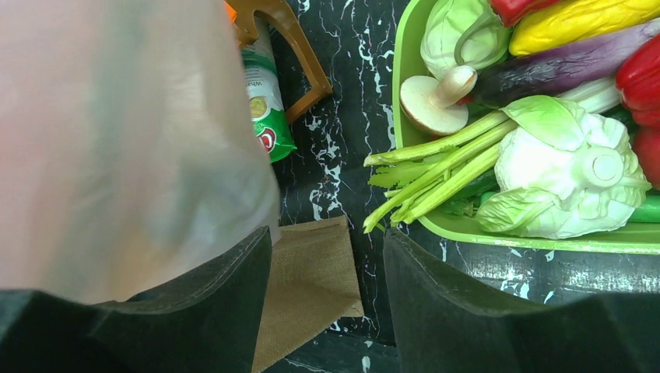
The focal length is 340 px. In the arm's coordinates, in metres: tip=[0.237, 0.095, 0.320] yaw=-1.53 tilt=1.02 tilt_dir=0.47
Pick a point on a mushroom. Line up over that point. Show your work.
Mushroom: at (430, 96)
Where the gripper would land: (461, 209)
Error right in the image ≈ -0.021 m
Error up in the image ≈ 0.120 m
Image right, in the arm's axes = (cos(yaw), sin(yaw)) = (cos(-1.53), sin(-1.53)) = (0.041, -0.999)
Image up, in the arm's axes = (-sin(yaw), cos(yaw)) = (0.999, 0.041)
Move = error right * image right + error up * image up = -0.021 * (0.041, -0.999) + 0.120 * (0.999, 0.041) = (0.119, 0.026) m
Target = tip + move = (0.237, 0.095) + (0.119, 0.026) = (0.356, 0.121) m
Distance to move = sqrt(0.119^2 + 0.026^2) = 0.122 m
Lined up before the move (within 0.02 m)? 0.122 >= 0.02, so no
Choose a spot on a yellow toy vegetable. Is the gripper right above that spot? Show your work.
Yellow toy vegetable: at (576, 19)
Where the gripper would land: (461, 209)
Error right in the image ≈ 0.106 m
Error up in the image ≈ 0.167 m
Image right, in the arm's axes = (cos(yaw), sin(yaw)) = (cos(-1.53), sin(-1.53)) = (0.041, -0.999)
Image up, in the arm's axes = (-sin(yaw), cos(yaw)) = (0.999, 0.041)
Move = error right * image right + error up * image up = 0.106 * (0.041, -0.999) + 0.167 * (0.999, 0.041) = (0.171, -0.099) m
Target = tip + move = (0.237, 0.095) + (0.171, -0.099) = (0.408, -0.004) m
Distance to move = sqrt(0.171^2 + (-0.099)^2) = 0.198 m
Lined up (within 0.02 m)? 0.198 >= 0.02, so no
